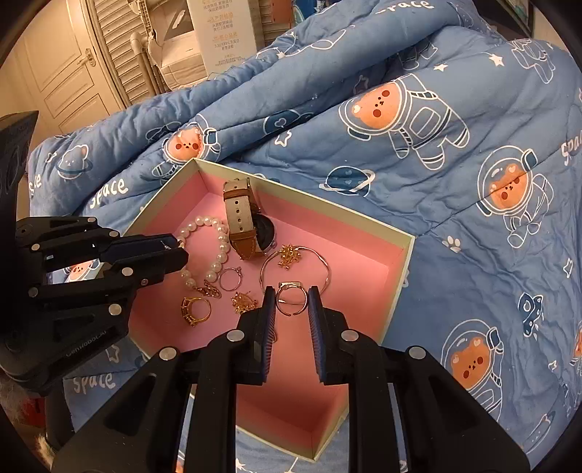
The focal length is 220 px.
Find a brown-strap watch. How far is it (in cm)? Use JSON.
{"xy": [241, 206], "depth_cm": 14.3}
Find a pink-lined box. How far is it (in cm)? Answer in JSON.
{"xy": [295, 414], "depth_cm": 11.8}
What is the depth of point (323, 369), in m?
0.069
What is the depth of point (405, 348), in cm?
13.3
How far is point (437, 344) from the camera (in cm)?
13.0
